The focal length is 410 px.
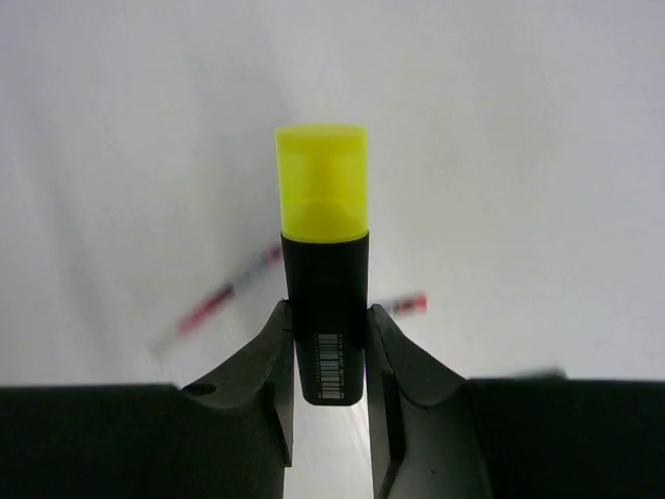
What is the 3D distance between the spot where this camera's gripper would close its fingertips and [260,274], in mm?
190

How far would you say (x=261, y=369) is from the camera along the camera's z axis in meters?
0.088

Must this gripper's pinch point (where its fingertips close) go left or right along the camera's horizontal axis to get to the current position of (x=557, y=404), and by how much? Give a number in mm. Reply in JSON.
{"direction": "right", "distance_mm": 21}

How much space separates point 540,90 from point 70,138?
395mm

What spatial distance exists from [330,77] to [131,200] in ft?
0.629

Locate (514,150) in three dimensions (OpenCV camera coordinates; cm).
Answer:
(14.9, -8.9, 34.7)

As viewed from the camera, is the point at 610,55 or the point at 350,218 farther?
the point at 610,55

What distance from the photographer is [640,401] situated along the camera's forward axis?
34 mm

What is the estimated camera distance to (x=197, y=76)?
33.5cm

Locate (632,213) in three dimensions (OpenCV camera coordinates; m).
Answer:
(0.253, -0.035, 0.350)

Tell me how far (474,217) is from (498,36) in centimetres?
16.0

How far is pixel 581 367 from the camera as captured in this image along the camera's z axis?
1.119 ft

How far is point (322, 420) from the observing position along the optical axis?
327 mm

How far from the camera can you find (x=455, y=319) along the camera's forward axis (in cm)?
33.7

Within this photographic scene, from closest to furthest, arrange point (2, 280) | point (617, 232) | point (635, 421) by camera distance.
point (635, 421) < point (2, 280) < point (617, 232)

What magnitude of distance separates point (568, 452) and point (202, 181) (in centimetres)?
33.5

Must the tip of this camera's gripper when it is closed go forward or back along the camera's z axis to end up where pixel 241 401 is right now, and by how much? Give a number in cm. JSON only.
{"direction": "back", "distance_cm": 8.3}

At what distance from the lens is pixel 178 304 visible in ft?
1.067

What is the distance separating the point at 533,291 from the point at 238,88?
11.75 inches

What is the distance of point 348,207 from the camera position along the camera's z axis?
0.116m

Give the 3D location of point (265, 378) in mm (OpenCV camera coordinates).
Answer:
(-15, 25, 83)

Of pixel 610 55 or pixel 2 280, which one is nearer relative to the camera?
pixel 2 280

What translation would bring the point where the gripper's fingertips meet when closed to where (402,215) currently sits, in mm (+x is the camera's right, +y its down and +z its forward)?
(54, -54, 190)

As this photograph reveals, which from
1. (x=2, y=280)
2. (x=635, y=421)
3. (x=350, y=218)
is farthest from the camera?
(x=2, y=280)

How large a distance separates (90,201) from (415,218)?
0.862 ft

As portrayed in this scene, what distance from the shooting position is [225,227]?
0.330 meters
